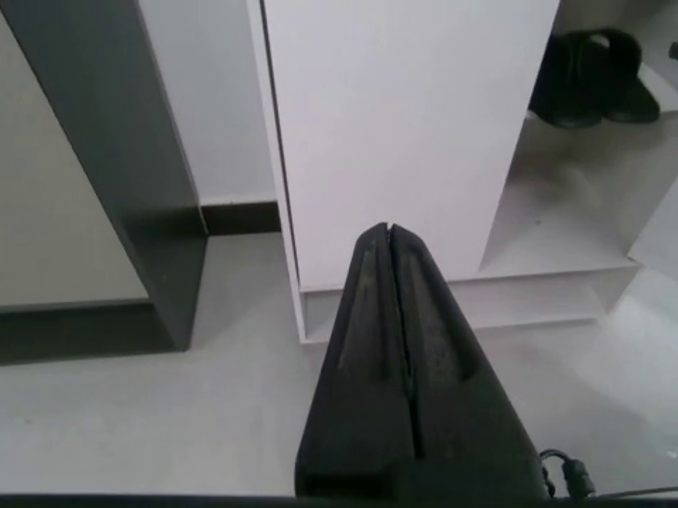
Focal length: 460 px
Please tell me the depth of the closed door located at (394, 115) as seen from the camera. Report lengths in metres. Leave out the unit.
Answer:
0.47
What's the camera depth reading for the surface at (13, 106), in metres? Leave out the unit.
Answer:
0.44
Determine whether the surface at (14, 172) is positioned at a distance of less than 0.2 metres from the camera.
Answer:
nope
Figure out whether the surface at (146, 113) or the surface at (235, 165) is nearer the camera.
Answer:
surface at (146, 113)
